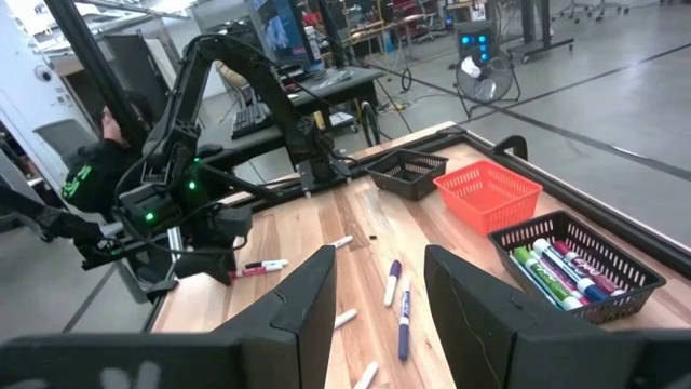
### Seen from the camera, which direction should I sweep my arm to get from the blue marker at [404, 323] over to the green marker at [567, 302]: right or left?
Right.

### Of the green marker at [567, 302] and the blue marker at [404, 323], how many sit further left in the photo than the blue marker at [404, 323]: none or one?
None.

